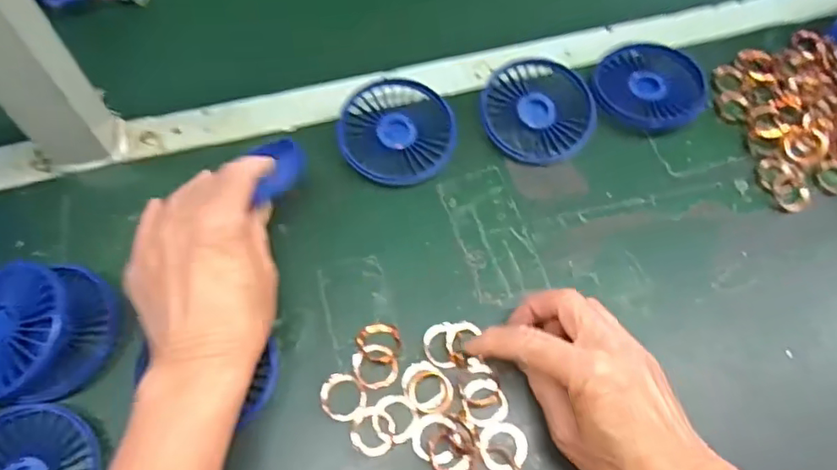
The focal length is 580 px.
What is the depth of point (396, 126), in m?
0.44
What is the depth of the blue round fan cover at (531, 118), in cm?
46.0
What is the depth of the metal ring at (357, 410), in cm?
36.7
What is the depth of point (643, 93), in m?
0.47
